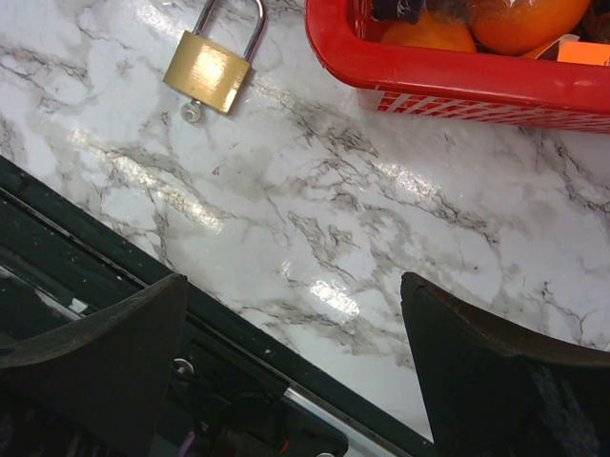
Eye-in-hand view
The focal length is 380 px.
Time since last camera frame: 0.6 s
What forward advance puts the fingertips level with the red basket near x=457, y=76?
1.2 inches
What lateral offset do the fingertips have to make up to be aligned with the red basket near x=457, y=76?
right by 2.1 inches
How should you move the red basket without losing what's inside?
Grip it firmly by the rim and keep it level so nothing tips out.
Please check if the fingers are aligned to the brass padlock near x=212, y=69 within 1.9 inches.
no
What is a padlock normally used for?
Locking things shut
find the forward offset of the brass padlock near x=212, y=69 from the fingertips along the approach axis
9.6 inches
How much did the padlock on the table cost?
I can't tell its price from the photo.
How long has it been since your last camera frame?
It has been 0.6 seconds since my last camera frame.
